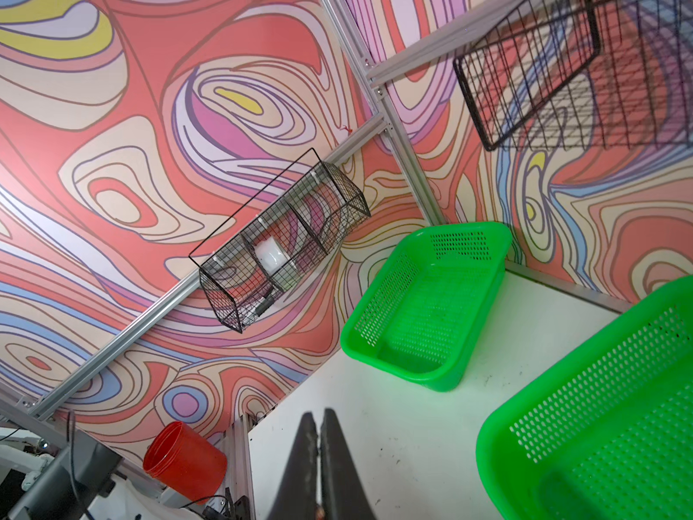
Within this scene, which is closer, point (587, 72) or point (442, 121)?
point (587, 72)

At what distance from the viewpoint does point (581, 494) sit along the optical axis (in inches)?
14.94

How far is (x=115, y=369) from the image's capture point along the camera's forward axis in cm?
63.0

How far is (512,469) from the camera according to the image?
387 millimetres

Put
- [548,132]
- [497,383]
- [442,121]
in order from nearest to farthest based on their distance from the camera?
[548,132] < [497,383] < [442,121]

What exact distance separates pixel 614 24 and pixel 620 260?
0.32 meters

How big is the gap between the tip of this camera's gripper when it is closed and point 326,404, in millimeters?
637

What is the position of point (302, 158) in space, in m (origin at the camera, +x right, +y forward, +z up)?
(-0.104, 0.668, 0.220)

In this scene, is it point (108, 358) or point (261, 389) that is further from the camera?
point (261, 389)

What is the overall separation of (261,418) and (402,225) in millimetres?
649

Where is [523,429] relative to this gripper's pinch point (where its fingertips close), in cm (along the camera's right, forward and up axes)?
(23.2, 30.1, -15.0)

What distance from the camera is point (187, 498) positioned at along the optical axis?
25.00 inches

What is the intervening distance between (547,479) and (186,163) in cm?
76.4

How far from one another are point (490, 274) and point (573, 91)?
10.96 inches

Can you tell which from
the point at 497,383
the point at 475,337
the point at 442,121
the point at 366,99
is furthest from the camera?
the point at 366,99

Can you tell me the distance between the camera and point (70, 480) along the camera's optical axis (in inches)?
10.05

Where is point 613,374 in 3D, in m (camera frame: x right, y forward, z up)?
(0.335, 0.406, -0.135)

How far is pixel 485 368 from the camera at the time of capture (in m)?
0.55

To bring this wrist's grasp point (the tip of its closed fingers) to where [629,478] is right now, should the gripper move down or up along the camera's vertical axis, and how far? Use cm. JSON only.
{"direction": "down", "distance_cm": 18.3}

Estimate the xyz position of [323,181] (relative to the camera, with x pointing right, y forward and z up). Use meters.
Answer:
(-0.058, 0.677, 0.171)

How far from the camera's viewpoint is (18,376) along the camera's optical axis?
0.56 m

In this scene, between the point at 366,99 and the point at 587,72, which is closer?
the point at 587,72

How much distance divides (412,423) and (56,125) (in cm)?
82.4

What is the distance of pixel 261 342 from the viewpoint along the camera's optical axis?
76.1 centimetres

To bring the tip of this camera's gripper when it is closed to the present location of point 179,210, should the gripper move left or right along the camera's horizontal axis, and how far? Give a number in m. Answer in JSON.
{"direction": "left", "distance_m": 0.354}

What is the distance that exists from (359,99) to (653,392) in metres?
0.68

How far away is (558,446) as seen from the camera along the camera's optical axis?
410mm
